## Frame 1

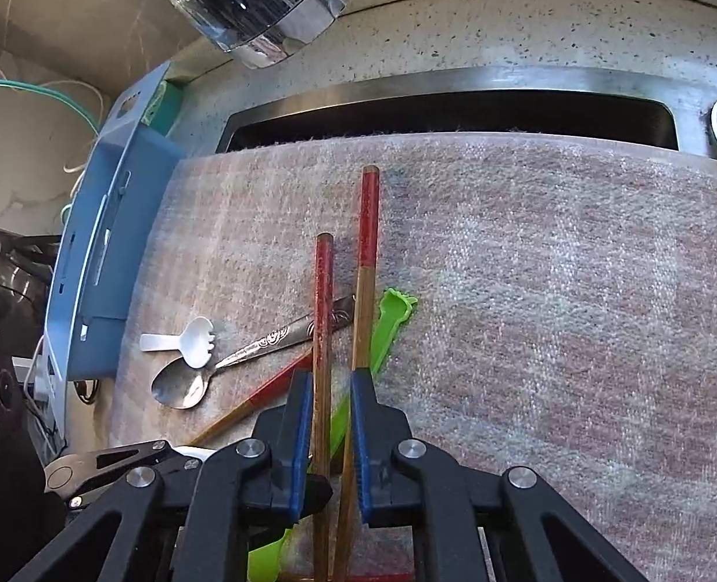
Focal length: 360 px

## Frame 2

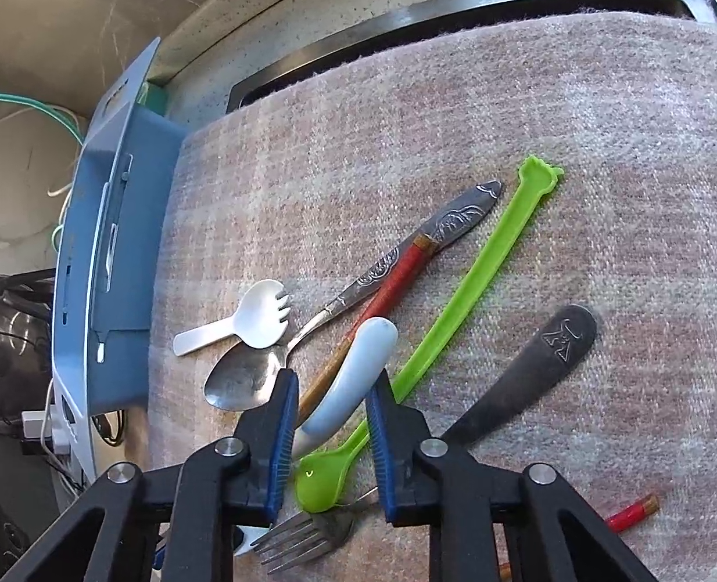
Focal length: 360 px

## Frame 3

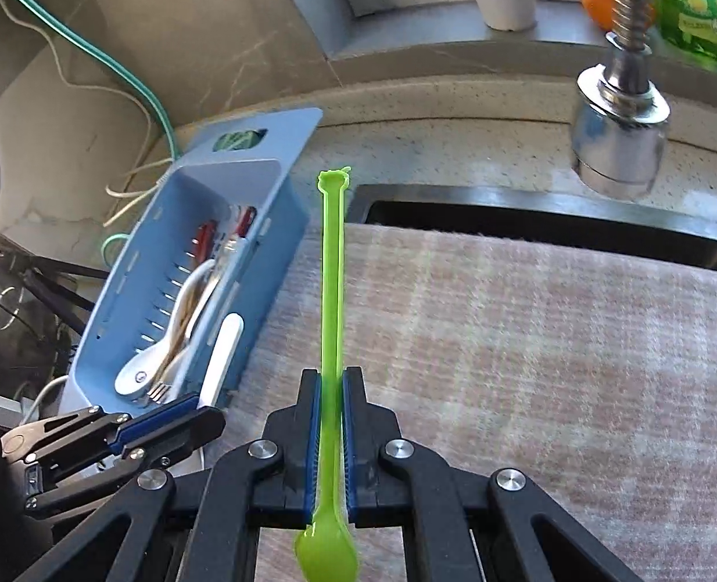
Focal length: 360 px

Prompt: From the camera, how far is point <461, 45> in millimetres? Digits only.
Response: 264

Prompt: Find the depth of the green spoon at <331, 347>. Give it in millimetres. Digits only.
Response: 125

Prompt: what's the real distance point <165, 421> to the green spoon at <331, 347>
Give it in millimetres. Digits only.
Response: 107

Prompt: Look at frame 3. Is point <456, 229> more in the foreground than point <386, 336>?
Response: no

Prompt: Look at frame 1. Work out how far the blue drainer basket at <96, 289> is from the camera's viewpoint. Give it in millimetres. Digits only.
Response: 254

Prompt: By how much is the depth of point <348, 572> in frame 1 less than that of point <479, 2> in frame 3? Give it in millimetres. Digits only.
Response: 114

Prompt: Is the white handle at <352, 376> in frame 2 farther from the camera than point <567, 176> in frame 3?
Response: no

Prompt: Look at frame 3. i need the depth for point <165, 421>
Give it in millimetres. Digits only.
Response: 158

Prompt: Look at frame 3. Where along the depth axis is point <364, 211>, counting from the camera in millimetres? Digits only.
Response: 324

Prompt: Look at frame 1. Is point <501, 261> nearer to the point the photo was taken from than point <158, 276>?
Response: yes

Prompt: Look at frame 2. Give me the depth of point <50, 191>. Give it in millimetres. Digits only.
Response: 403

